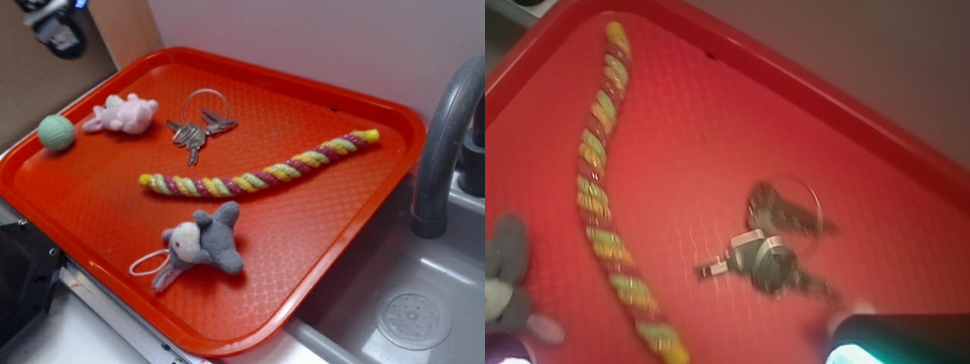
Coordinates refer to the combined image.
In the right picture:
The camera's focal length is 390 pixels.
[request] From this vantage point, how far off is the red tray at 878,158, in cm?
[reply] I'd estimate 28.9 centimeters.
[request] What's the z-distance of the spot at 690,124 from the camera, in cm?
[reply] That's 27.6 centimeters.
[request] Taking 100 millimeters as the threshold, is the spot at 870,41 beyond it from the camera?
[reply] Yep.
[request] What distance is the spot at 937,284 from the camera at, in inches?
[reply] About 10.4 inches.
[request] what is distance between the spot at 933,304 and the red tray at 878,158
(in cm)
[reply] Estimated: 10.4 centimeters.
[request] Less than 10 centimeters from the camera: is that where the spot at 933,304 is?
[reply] Nope.
